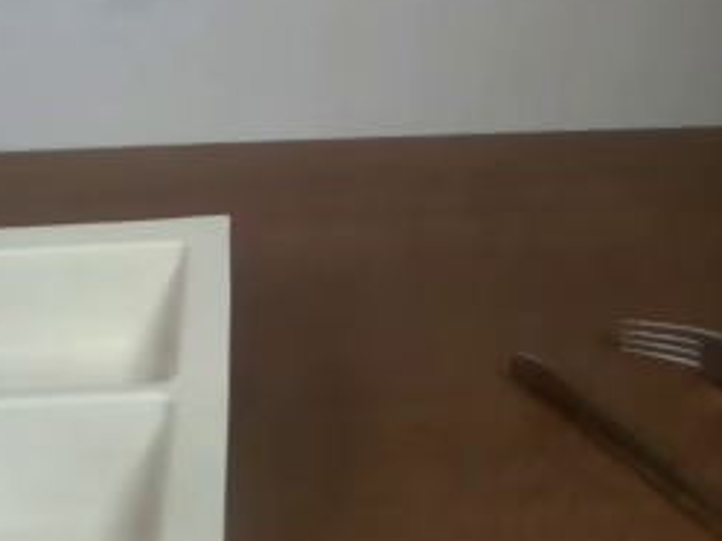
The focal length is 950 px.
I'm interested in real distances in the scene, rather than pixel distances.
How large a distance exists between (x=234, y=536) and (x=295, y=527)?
21 millimetres

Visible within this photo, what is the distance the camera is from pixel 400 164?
0.59 metres

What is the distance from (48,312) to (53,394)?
99 mm

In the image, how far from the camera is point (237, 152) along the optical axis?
601 millimetres

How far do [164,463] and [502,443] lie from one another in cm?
14.0

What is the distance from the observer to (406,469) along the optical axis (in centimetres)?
35.7

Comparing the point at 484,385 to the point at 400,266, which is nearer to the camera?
the point at 484,385

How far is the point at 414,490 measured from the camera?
1.144 ft

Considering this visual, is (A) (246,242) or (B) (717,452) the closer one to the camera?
(B) (717,452)

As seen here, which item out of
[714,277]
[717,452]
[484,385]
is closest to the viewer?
[717,452]

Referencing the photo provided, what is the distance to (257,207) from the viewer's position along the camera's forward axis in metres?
0.54

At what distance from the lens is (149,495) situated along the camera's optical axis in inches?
11.84

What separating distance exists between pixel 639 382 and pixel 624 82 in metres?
0.27

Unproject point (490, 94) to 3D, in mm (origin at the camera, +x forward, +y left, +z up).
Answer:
(612, -82, 114)

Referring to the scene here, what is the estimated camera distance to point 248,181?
0.57 metres

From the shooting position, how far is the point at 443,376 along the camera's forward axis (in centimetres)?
40.5

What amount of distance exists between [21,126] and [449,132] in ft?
0.92

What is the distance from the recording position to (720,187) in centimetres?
55.9

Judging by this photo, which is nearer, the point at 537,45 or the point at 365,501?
the point at 365,501

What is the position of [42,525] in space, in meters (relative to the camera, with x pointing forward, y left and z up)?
(0.327, 0.112, -0.089)

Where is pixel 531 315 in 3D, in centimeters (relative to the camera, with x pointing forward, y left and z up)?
(44.5, -7.8, -2.1)

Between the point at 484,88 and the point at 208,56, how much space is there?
0.583 feet

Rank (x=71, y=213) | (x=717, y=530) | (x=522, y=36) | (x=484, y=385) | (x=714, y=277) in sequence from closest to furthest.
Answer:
(x=717, y=530) → (x=484, y=385) → (x=714, y=277) → (x=71, y=213) → (x=522, y=36)
